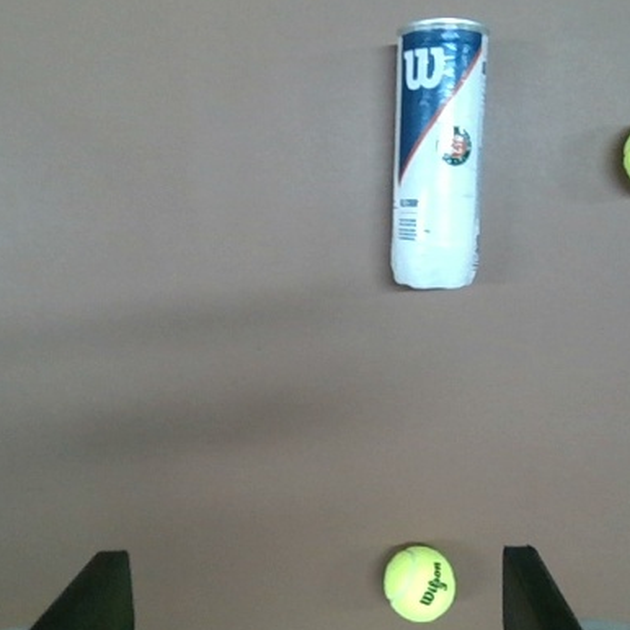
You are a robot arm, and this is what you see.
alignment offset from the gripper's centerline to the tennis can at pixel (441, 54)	right by 7.8 cm, up by 23.2 cm
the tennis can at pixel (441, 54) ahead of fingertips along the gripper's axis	35.2 cm
